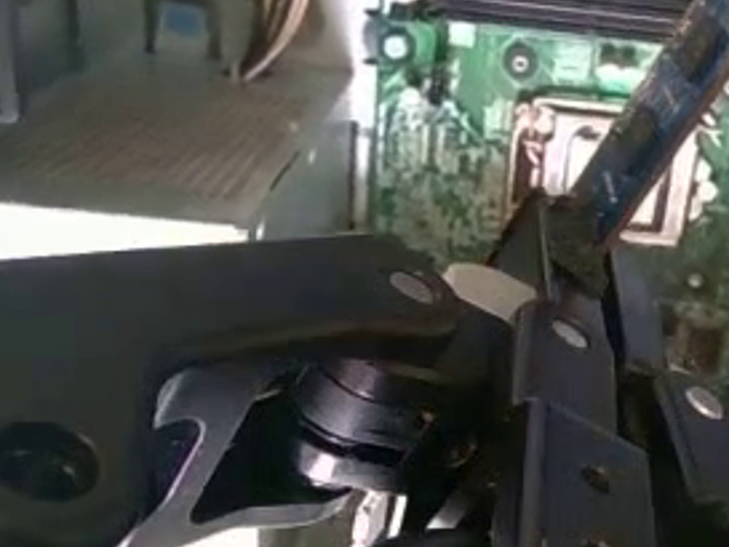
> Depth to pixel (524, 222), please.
The camera is 15.6cm from pixel (524, 222).
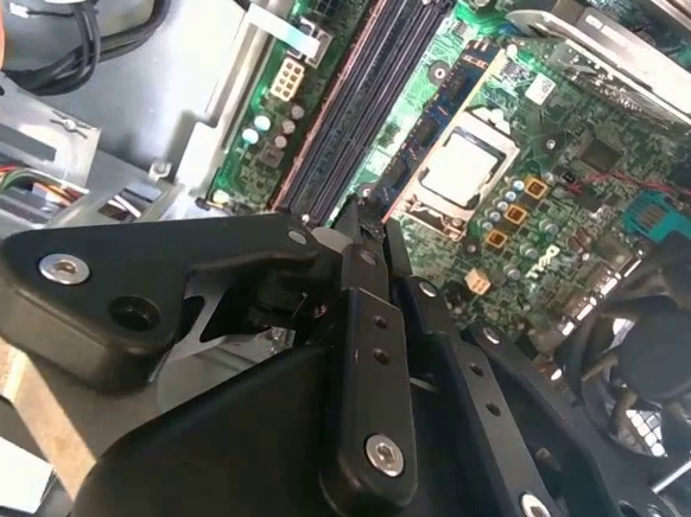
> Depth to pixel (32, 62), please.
The camera is 25.3cm from pixel (32, 62).
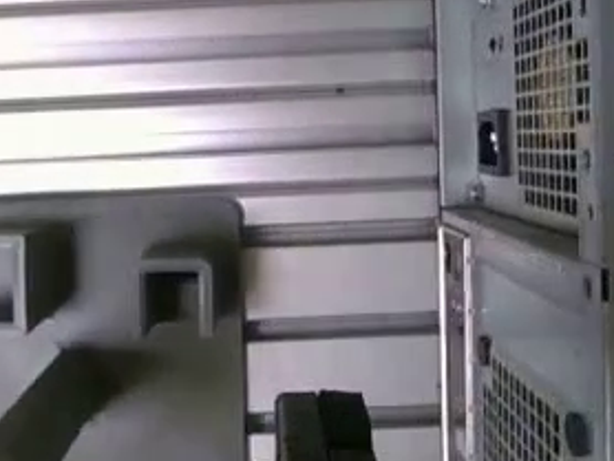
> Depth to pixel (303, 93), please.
The camera is 35.8cm from pixel (303, 93).
